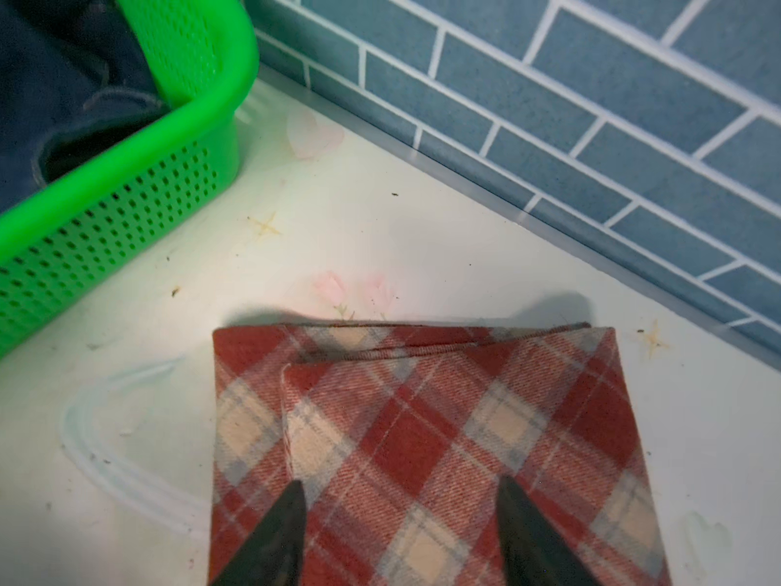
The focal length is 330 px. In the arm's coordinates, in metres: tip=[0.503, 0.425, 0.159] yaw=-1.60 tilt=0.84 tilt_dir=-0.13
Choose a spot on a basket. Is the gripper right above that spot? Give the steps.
Basket: pixel (124, 166)
Going straight down, the gripper lands at: (371, 466)
Gap right in the picture ≈ -0.123 m
Gap up in the picture ≈ 0.126 m
Picture right, in the arm's axes = (cos(yaw), sin(yaw)) = (cos(-1.60), sin(-1.60)) = (-0.029, -1.000)
Picture up, in the arm's axes = (-sin(yaw), cos(yaw)) = (1.000, -0.029)
Move = gap right × picture right + gap up × picture up = -0.123 × (-0.029, -1.000) + 0.126 × (1.000, -0.029) = (0.130, 0.119) m
New position = tip + move = (0.503, 0.425) + (0.130, 0.119) = (0.633, 0.544) m
Length of the move = √(0.130² + 0.119²) = 0.176 m
Lined up (within 0.02 m)? 0.176 ≥ 0.02, so no
